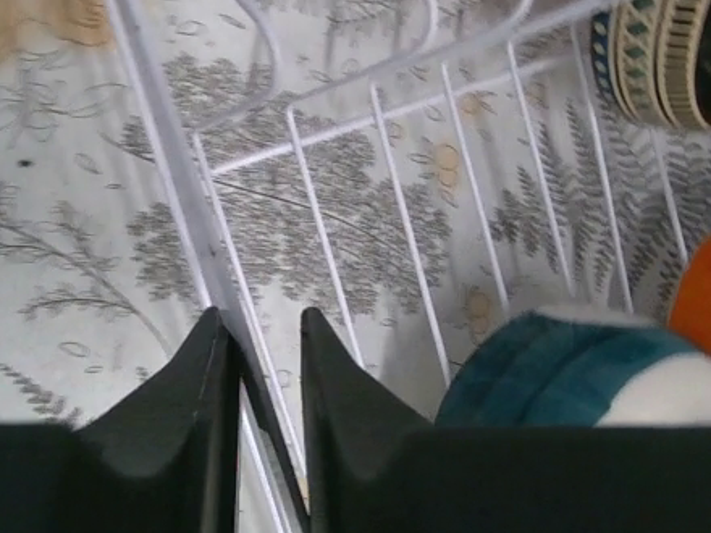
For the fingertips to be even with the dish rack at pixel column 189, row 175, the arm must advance 8.3 cm.
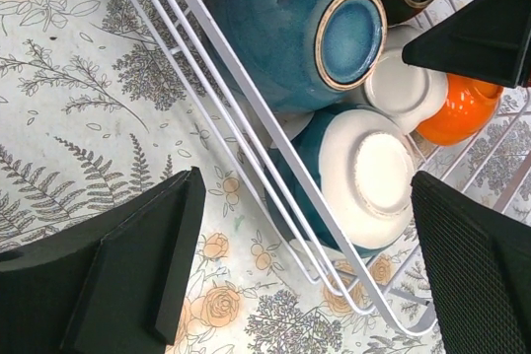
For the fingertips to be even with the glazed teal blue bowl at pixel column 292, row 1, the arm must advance 10.9 cm.
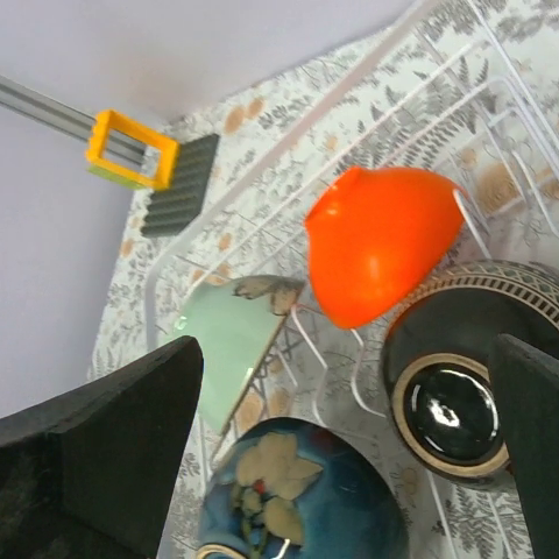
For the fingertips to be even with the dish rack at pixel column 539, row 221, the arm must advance 15.1 cm.
